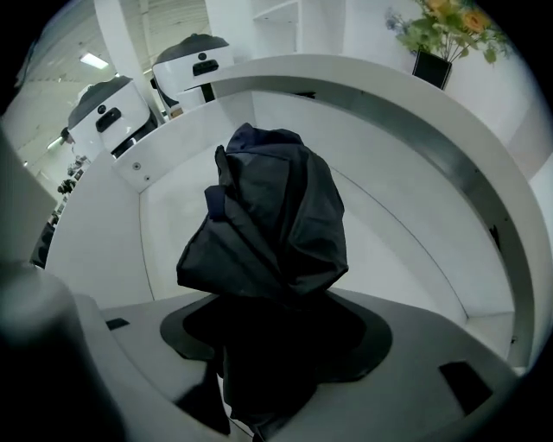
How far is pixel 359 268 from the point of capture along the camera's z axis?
12.8 cm
